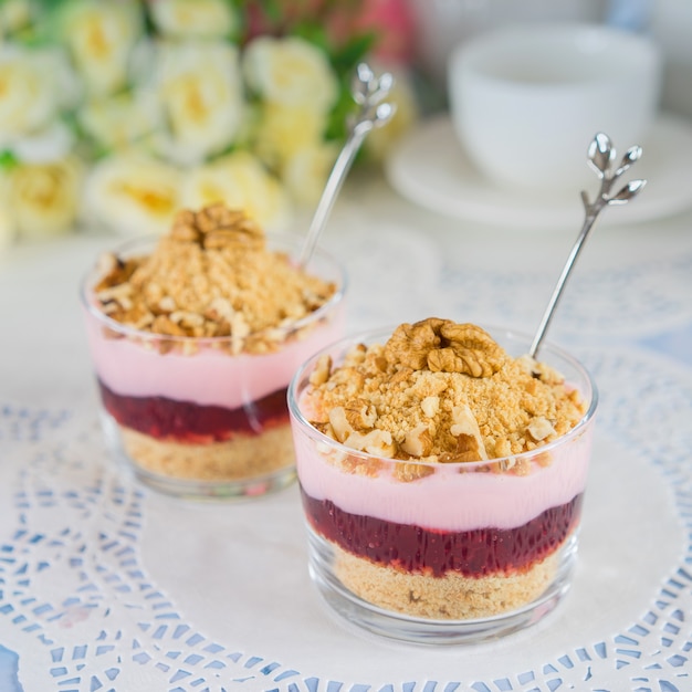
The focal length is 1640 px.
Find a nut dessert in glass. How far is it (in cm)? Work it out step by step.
Location: (441, 478)
Opposite edges: (432, 318), (450, 641)
Size in the image = √((450 − 432)² + (641 − 318)²) = 324 px
True size ≈ 8.8 cm
Depth = focal length × true size ÷ size in the image = 1640 × 8.8 ÷ 324 = 44.5 cm
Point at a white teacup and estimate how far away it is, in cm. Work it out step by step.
Location: (551, 100)
Opposite edges: (453, 119), (659, 75)
Size in the image = √((659 − 453)² + (119 − 75)²) = 211 px
True size ≈ 8.9 cm
Depth = focal length × true size ÷ size in the image = 1640 × 8.9 ÷ 211 = 69.2 cm
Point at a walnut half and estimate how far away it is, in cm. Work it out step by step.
Location: (444, 348)
Opposite edges: (387, 342), (505, 356)
Size in the image = √((505 − 387)² + (356 − 342)²) = 119 px
True size ≈ 3.3 cm
Depth = focal length × true size ÷ size in the image = 1640 × 3.3 ÷ 119 = 45.5 cm
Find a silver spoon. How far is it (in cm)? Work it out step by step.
Location: (593, 210)
Opposite edges: (533, 356), (635, 146)
Size in the image = √((635 − 533)² + (356 − 146)²) = 233 px
True size ≈ 6.9 cm
Depth = focal length × true size ÷ size in the image = 1640 × 6.9 ÷ 233 = 48.6 cm
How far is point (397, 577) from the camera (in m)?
0.45
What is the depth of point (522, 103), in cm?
67.9
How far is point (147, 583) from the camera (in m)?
0.48
